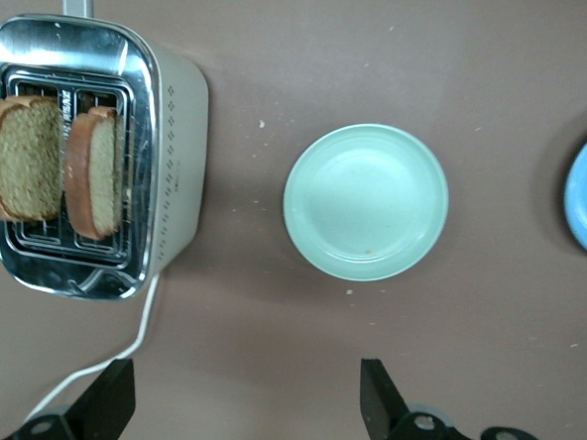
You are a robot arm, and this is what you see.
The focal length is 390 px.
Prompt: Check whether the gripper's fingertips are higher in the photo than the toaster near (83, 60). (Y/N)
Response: N.

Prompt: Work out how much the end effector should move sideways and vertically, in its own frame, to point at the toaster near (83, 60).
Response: It's 14.3 cm to the left and 17.9 cm up.

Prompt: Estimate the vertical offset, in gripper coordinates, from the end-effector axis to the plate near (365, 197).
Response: The up/down offset of the plate near (365, 197) from the tool axis, in gripper coordinates, is 6.4 cm up.

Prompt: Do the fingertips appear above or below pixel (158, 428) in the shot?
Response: The fingertips appear above pixel (158, 428) in the shot.

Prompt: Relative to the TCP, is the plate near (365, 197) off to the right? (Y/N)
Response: Y

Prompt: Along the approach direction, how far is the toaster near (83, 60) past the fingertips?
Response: About 15.9 cm, forward only.

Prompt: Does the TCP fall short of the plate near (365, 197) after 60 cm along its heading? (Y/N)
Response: N

